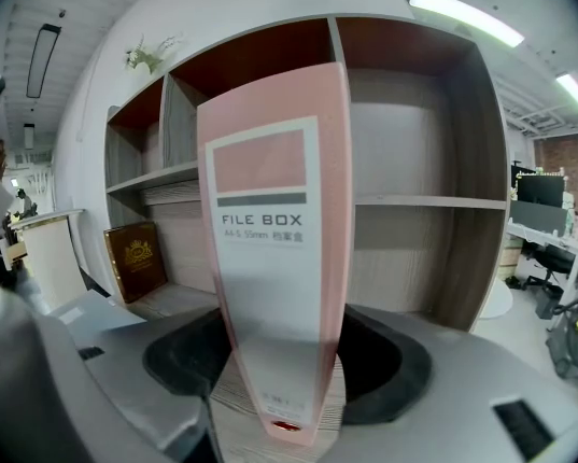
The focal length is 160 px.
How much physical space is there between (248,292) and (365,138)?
1.069 feet

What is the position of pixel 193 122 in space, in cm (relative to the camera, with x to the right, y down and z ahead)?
(-20.9, -23.9, 28.3)

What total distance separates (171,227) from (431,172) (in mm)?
668

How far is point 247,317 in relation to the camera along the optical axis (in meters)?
0.069

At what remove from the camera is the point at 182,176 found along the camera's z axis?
0.919 feet

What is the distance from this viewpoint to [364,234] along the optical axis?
30.7 cm

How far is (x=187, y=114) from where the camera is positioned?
26.5cm

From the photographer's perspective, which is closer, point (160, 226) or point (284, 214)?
point (284, 214)

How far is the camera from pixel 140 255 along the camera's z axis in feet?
1.283

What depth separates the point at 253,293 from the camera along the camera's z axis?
64mm

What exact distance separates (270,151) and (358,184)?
0.935 ft

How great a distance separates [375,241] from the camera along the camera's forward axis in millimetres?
305

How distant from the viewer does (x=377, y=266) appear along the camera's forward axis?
315mm

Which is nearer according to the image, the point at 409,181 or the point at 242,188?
the point at 242,188

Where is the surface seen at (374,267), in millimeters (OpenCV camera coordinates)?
(179, 76, 317)

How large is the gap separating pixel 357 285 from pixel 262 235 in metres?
0.343

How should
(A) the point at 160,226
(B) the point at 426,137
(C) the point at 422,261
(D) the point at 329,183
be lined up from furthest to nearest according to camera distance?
(A) the point at 160,226
(C) the point at 422,261
(B) the point at 426,137
(D) the point at 329,183

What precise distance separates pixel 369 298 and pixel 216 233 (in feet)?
1.239

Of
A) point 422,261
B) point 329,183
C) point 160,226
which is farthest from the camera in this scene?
point 160,226

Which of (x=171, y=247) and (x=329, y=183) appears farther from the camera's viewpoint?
(x=171, y=247)

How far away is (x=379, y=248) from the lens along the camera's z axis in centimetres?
30.6

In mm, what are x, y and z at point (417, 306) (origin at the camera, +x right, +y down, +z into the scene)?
(305, 179, 310)

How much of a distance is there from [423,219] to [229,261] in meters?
0.359
